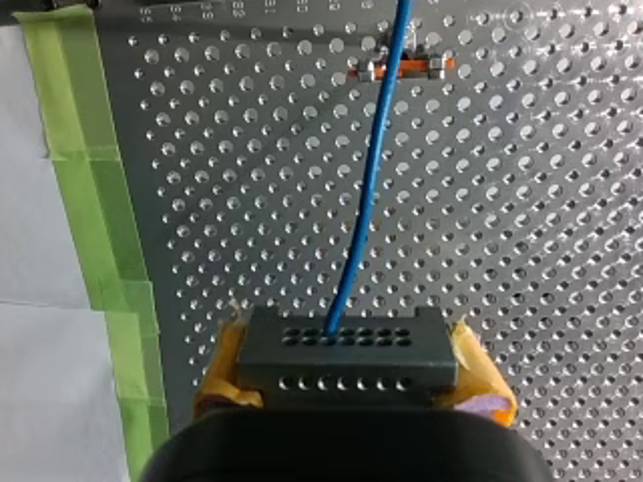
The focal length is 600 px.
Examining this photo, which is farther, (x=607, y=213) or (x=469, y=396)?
(x=607, y=213)

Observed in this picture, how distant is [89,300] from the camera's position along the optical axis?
47.4cm

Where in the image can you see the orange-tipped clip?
(408, 65)

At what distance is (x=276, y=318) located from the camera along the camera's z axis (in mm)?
126

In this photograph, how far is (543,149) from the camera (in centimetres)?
39.5

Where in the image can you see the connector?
[348, 346]

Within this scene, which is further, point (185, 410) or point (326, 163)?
point (185, 410)

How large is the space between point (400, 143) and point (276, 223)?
10.4 cm

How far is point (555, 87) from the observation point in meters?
0.379

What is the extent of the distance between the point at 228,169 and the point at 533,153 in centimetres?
20.6

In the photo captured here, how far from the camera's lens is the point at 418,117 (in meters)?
0.395

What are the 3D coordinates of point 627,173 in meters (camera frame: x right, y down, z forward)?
(0.200, -0.044, 0.394)

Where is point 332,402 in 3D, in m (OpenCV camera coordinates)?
(0.002, 0.031, 0.114)

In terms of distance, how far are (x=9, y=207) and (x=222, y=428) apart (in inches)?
16.98

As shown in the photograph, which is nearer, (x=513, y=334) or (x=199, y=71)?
(x=199, y=71)

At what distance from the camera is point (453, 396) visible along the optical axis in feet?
0.365

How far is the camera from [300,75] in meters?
0.395

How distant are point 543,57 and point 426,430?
0.345 meters

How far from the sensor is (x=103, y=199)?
0.441 m
